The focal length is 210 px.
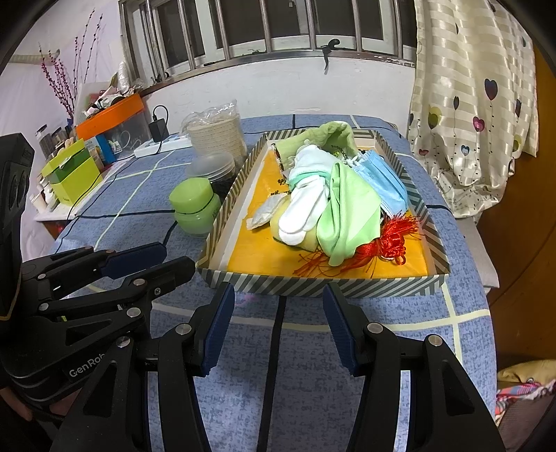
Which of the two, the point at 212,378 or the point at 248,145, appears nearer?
the point at 212,378

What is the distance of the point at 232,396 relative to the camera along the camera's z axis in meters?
0.124

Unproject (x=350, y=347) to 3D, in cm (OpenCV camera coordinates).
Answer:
(2.8, 4.3, 6.9)

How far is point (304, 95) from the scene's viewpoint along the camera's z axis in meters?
0.582

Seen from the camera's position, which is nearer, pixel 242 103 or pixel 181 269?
pixel 181 269

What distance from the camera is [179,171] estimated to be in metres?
0.402

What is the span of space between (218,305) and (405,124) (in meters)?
0.784

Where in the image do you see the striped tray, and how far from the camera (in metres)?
(312, 286), 0.166 metres

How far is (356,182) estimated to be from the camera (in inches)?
7.69

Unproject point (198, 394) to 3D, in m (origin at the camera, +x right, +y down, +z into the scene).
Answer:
(-0.062, 0.127, 0.125)

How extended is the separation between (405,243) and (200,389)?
0.240 meters

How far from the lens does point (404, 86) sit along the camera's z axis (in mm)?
476

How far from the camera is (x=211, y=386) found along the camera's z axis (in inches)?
5.12

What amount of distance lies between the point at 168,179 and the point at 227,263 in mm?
275

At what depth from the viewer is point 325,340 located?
149 mm

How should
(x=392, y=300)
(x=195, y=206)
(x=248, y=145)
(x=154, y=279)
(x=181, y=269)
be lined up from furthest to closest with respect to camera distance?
1. (x=248, y=145)
2. (x=195, y=206)
3. (x=392, y=300)
4. (x=181, y=269)
5. (x=154, y=279)

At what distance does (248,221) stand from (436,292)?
0.226 m

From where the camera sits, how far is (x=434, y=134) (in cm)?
45.9
